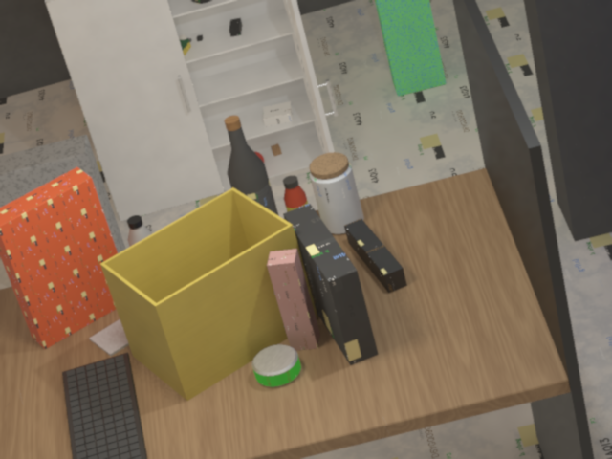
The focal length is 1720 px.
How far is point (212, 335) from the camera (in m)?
3.095
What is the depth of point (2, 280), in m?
4.992
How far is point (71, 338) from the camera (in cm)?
335.6
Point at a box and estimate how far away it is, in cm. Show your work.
Pixel: (294, 299)
Edge pixels: (278, 304), (309, 295)
Span in the image = √((309 − 278)² + (304 − 295)²) = 32 px
Actual span ≈ 5.7 cm
Distance = focal length × actual span ÷ span in the image = 1720 × 5.7 ÷ 32 = 306.4 cm
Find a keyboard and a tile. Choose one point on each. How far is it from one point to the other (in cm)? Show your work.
Keyboard: pixel (103, 410), depth ≈ 312.1 cm
Tile: pixel (111, 338), depth ≈ 331.8 cm
Offset in the image plane ≈ 11.8 cm
Depth offset = 331.8 − 312.1 = 19.7 cm
Straight-line distance = √(offset in the image plane² + depth offset²) = √(11.8² + 19.7²) = 23.0 cm
